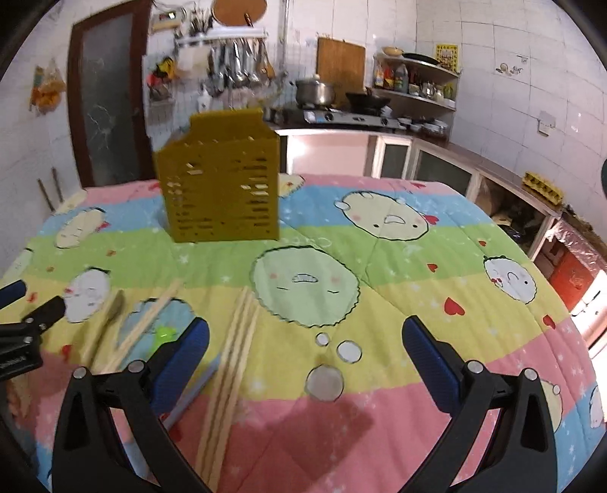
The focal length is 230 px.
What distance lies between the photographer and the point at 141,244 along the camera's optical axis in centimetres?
27.6

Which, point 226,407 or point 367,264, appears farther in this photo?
point 367,264

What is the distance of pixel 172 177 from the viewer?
23.9 centimetres

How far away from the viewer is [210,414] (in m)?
0.129

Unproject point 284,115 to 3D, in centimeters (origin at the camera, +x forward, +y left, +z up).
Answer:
(131.4, 12.8, 85.3)

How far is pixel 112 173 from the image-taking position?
1176mm

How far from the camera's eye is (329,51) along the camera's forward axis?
126.6 centimetres

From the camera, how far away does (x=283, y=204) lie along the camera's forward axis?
0.375 metres

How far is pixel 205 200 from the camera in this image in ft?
0.861

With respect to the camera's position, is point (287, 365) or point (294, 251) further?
point (294, 251)

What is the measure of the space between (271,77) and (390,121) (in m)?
0.844

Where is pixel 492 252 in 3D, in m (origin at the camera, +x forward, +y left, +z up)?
(0.276, -0.291, -0.005)

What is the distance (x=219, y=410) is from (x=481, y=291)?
29.8 cm

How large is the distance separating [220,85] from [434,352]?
5.271 ft

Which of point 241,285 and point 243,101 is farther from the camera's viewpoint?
point 243,101

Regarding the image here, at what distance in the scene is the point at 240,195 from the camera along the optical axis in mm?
265

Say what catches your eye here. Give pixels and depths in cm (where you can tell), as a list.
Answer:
- lime-green utensil [164, 334]: 17.2 cm
- mustard-yellow slotted utensil holder [220, 178]: 24.9 cm
- dark door [102, 102]
- pale blue handle [197, 386]: 14.5 cm
- cartoon-print quilt [417, 303]: 21.7 cm
- brown spoon [113, 307]: 19.0 cm

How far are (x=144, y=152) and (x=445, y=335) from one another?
175.8cm
